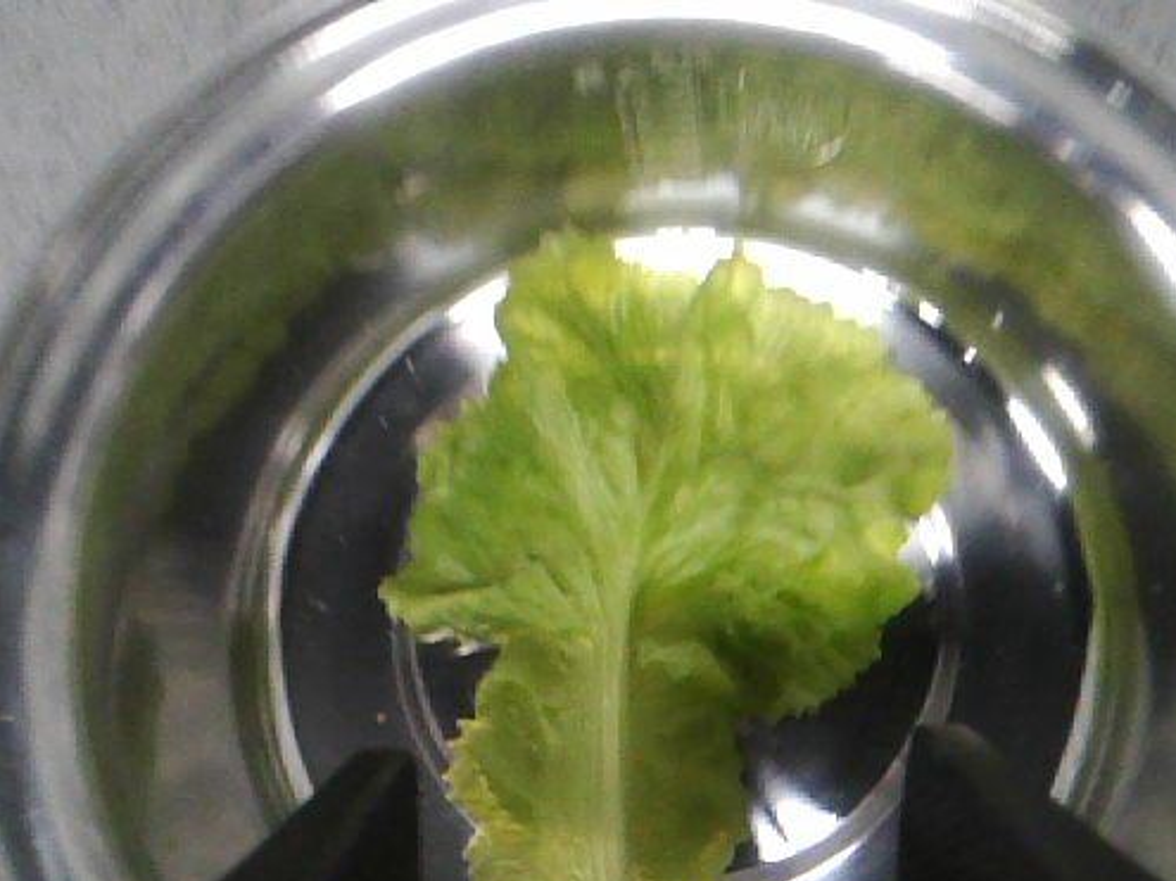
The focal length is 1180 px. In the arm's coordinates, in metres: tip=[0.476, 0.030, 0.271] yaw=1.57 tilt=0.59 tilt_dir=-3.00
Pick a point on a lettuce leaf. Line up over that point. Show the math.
Lettuce leaf: at (673, 499)
Spot straight below the gripper: (698, 790)
Error right in the image ≈ -0.005 m
Error up in the image ≈ 0.065 m
Image right, in the arm's axes = (cos(yaw), sin(yaw)) = (cos(1.57), sin(1.57)) = (0.001, 1.000)
Image up, in the arm's axes = (-sin(yaw), cos(yaw)) = (-1.000, 0.001)
Move = error right × image right + error up × image up = -0.005 × (0.001, 1.000) + 0.065 × (-1.000, 0.001) = (-0.065, -0.005) m
Goal = tip + move = (0.476, 0.030) + (-0.065, -0.005) = (0.411, 0.025) m
Length of the move = √((-0.065)² + (-0.005)²) = 0.065 m
Lined up before moving (within 0.02 m)? 0.065 ≥ 0.02, so no
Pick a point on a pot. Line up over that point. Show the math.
Pot: at (1170, 563)
Spot straight below the gripper: (698, 790)
Error right in the image ≈ 0.089 m
Error up in the image ≈ 0.042 m
Image right, in the arm's axes = (cos(yaw), sin(yaw)) = (cos(1.57), sin(1.57)) = (0.001, 1.000)
Image up, in the arm's axes = (-sin(yaw), cos(yaw)) = (-1.000, 0.001)
Move = error right × image right + error up × image up = 0.089 × (0.001, 1.000) + 0.042 × (-1.000, 0.001) = (-0.042, 0.089) m
Goal = tip + move = (0.476, 0.030) + (-0.042, 0.089) = (0.434, 0.119) m
Length of the move = √((-0.042)² + 0.089²) = 0.098 m
Lined up before moving (within 0.02 m)? 0.098 ≥ 0.02, so no
